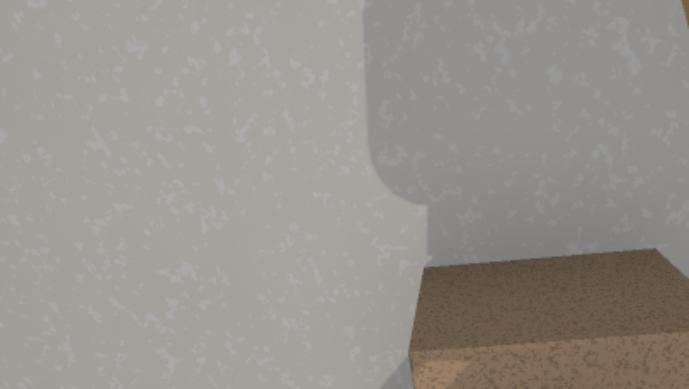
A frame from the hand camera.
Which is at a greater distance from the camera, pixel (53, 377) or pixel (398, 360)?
Farther: pixel (53, 377)
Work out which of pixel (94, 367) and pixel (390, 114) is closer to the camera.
Pixel (390, 114) is the nearer one.
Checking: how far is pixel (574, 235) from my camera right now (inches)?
About 6.3 inches.
